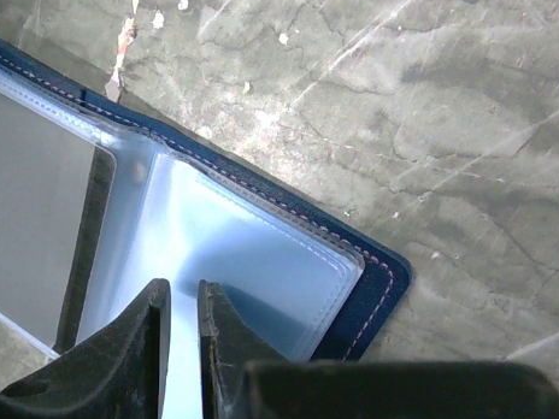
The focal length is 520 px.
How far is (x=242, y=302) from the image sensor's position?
14.4 cm

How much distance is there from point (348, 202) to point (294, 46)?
39 millimetres

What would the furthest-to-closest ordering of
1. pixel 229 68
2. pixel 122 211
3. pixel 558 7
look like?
pixel 122 211
pixel 229 68
pixel 558 7

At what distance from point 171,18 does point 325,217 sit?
0.07 metres

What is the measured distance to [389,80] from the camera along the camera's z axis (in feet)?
0.39

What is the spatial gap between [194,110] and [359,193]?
0.05m

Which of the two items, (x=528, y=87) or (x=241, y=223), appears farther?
(x=241, y=223)

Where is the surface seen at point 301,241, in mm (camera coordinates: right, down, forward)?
(5, 8, 134)

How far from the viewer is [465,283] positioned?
0.12 meters

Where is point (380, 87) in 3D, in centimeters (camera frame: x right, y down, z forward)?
(2.1, -2.7, 12.0)

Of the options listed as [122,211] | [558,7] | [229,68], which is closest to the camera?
[558,7]

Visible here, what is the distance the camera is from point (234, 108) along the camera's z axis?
13.5 cm

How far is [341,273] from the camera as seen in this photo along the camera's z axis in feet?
0.43

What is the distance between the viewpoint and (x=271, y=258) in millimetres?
138

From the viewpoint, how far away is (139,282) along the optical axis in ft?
0.52

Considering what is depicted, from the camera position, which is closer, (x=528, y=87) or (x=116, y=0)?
(x=528, y=87)

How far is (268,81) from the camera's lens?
0.13m

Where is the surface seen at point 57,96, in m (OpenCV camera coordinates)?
(-0.069, -0.035, 0.155)

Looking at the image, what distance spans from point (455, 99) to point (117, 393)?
88 millimetres

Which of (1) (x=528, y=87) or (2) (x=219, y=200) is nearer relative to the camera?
(1) (x=528, y=87)

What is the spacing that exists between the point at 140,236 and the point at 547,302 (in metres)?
0.11

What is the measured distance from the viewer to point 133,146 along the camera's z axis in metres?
0.15

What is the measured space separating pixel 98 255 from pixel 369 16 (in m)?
0.10
